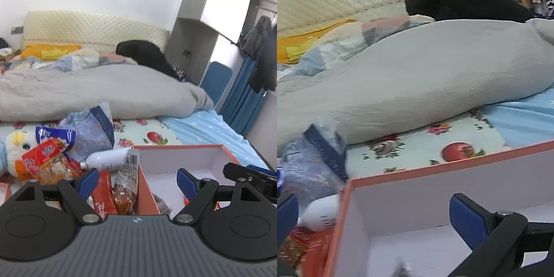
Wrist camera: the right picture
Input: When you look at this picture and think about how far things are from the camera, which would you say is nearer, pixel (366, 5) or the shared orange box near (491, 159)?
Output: shared orange box near (491, 159)
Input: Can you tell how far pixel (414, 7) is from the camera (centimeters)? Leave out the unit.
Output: 123.5
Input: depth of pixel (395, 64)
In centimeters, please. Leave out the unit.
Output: 82.1
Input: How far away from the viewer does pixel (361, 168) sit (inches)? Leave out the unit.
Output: 23.9
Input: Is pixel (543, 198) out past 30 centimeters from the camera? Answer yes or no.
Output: Yes
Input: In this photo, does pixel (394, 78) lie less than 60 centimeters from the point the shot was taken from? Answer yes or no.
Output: No
